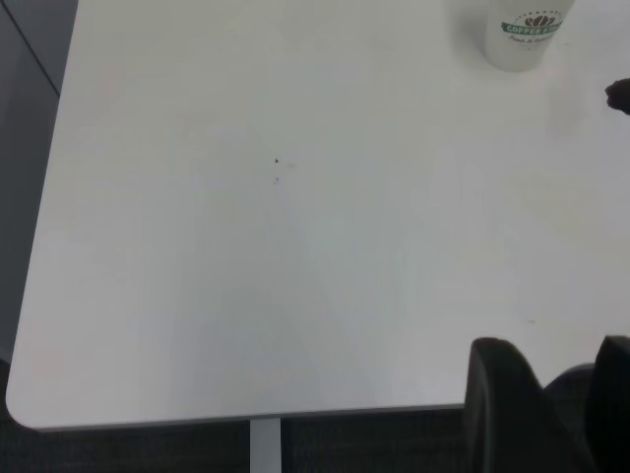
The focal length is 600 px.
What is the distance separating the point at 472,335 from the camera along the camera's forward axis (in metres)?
0.47

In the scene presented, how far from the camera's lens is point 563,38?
60.6 centimetres

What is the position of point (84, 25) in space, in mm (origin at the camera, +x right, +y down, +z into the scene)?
(-244, -225, 627)

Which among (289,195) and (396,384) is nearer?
(396,384)

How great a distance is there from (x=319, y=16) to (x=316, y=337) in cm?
34.7

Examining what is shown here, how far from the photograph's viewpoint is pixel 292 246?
507mm

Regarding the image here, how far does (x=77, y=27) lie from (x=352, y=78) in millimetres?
291

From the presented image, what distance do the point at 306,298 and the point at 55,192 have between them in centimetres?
24.5

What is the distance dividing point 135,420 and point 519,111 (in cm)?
42.6

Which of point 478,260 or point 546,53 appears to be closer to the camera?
point 478,260

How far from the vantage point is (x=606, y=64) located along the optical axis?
1.937 ft

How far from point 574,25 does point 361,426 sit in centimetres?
83.3

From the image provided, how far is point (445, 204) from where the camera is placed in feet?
1.71

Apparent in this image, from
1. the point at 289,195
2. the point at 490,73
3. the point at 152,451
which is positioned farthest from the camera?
the point at 152,451

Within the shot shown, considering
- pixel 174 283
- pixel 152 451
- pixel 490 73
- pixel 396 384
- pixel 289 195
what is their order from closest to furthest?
1. pixel 396 384
2. pixel 174 283
3. pixel 289 195
4. pixel 490 73
5. pixel 152 451

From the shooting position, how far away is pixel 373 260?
1.639ft

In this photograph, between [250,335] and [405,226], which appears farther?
[405,226]

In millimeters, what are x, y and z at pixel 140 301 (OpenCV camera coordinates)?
(-146, 46, 487)

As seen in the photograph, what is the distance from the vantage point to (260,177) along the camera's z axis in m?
0.54

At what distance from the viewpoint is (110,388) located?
45.6 centimetres

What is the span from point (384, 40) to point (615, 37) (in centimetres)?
22.9

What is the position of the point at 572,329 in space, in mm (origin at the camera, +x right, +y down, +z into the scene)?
(193, 66, 469)

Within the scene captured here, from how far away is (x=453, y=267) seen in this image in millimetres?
495
